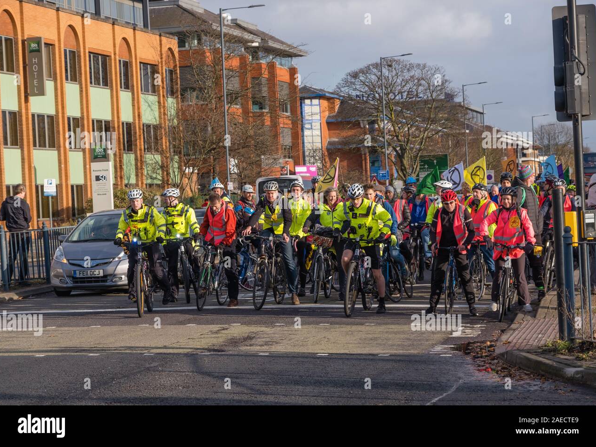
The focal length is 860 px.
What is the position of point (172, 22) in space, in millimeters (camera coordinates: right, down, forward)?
(-9046, -14531, 62315)

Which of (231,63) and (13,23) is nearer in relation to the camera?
(13,23)

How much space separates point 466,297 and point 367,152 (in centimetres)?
5356

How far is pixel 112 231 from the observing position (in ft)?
59.2

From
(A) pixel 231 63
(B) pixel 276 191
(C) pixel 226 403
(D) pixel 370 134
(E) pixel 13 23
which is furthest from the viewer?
(D) pixel 370 134

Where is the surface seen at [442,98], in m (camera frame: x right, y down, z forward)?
(10.13, -8.74, 60.53)

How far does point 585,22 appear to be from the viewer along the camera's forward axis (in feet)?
29.9

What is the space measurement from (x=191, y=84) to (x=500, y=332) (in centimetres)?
4760

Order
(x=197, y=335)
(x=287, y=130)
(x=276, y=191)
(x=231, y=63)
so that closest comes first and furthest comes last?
(x=197, y=335)
(x=276, y=191)
(x=231, y=63)
(x=287, y=130)

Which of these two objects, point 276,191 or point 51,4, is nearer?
point 276,191

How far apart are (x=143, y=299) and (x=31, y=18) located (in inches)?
1311

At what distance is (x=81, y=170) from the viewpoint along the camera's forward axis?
46.8m

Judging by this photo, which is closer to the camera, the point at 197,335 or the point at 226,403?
the point at 226,403

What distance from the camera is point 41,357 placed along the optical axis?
31.1ft

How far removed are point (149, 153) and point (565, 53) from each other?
42.4 m

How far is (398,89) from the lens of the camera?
60.2 metres

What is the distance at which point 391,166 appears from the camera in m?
72.6

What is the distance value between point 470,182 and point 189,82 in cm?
3687

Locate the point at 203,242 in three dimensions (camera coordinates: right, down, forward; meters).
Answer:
(-1.92, 0.38, 17.47)

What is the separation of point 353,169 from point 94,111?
32271mm

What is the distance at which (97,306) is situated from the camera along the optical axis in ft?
49.2

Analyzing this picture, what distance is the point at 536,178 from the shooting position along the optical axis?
23.3 m

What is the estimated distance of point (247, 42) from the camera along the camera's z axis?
171 feet
